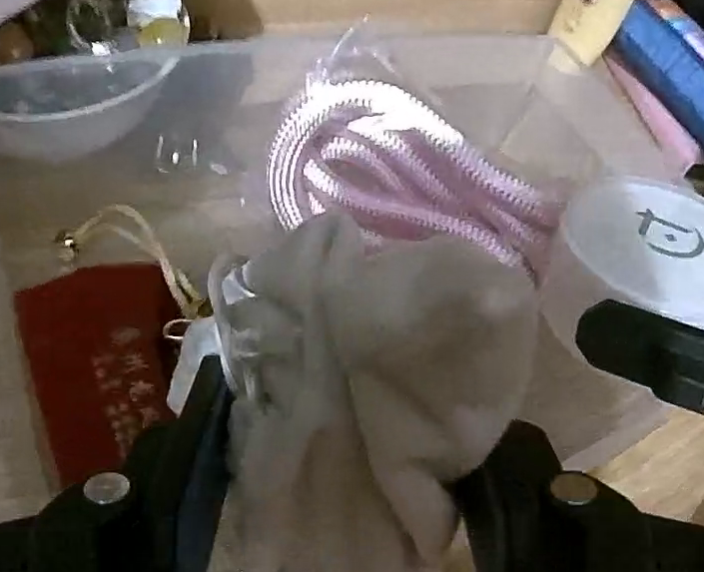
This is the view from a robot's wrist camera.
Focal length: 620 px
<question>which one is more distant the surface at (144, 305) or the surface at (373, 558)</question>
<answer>surface at (144, 305)</answer>
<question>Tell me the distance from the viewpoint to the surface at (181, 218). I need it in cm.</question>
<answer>22.8</answer>
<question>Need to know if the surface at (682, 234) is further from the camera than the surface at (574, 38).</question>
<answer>no</answer>
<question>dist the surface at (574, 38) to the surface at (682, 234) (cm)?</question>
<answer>25.0</answer>
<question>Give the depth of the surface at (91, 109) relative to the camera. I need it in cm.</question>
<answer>17.8</answer>
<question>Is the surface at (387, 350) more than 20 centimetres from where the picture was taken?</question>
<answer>no</answer>
